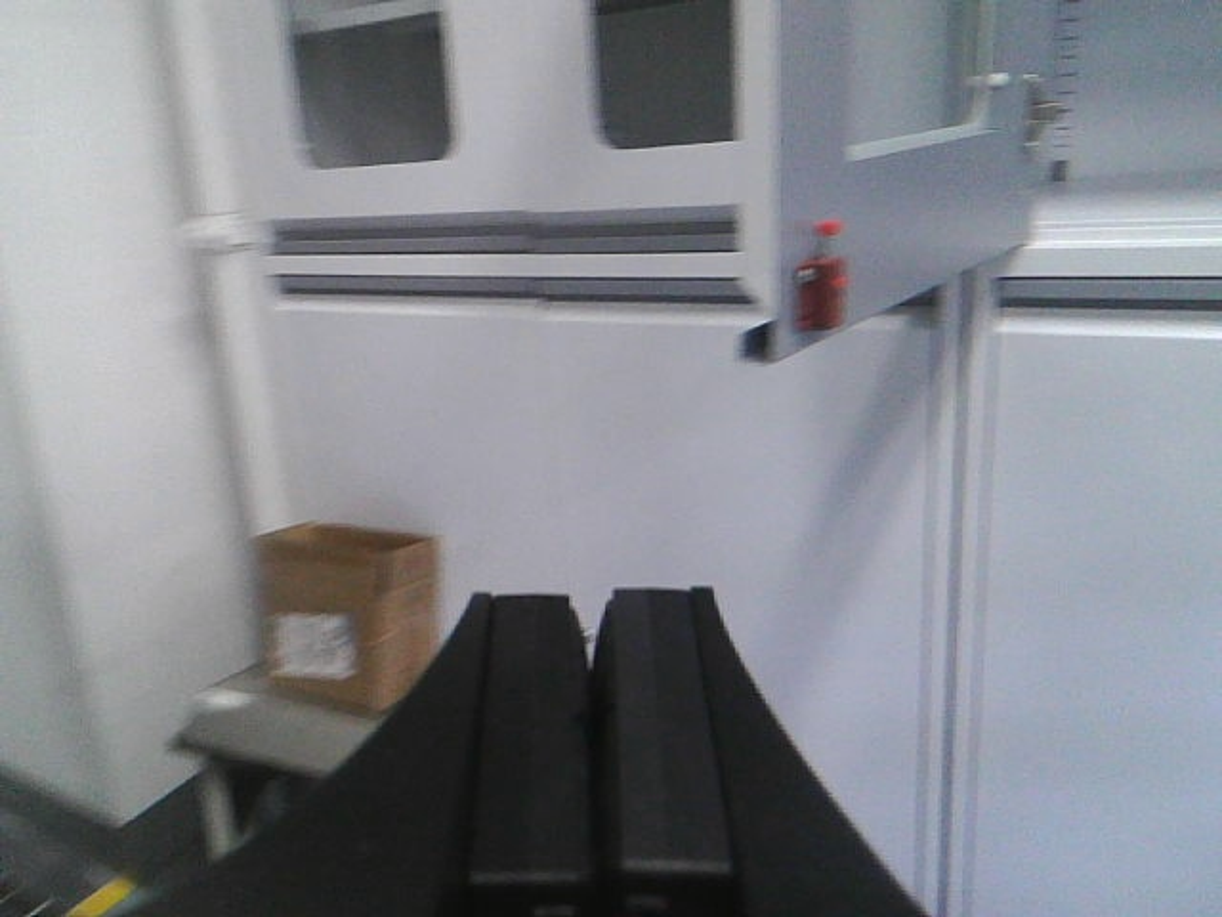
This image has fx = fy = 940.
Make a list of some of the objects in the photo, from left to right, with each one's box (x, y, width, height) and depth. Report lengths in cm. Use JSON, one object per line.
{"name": "brown cardboard box", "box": [256, 523, 181, 188], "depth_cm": 114.0}
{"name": "red bottle", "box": [794, 220, 54, 112], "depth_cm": 49.2}

